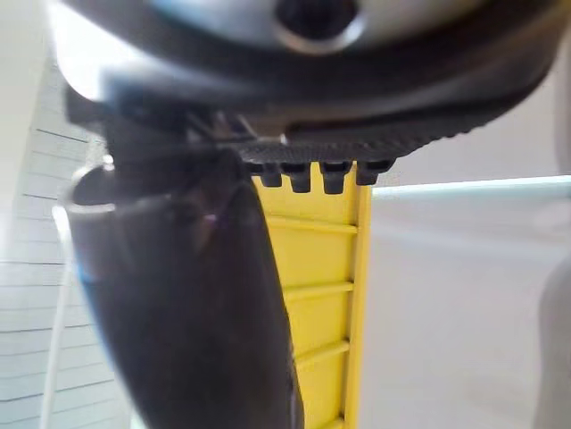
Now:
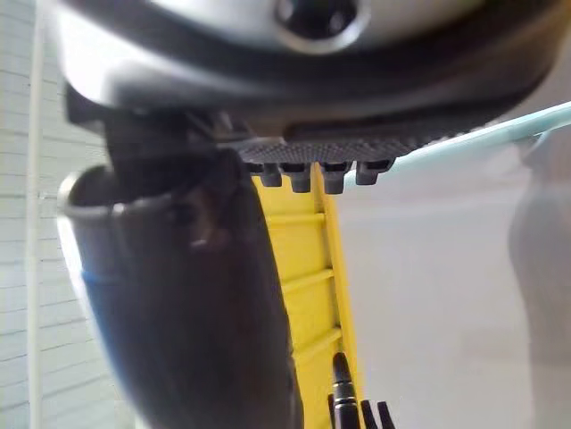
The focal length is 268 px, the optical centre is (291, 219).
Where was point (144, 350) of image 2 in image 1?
on the gripper
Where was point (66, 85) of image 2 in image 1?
on the gripper
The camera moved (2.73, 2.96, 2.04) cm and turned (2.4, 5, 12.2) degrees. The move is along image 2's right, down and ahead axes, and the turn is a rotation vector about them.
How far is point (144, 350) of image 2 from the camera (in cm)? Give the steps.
Match in image 1: it moves with the camera, so can't triangulate
Depth ≈ 4.7 cm
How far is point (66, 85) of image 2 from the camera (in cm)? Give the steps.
Match in image 1: it moves with the camera, so can't triangulate
Depth ≈ 5.3 cm
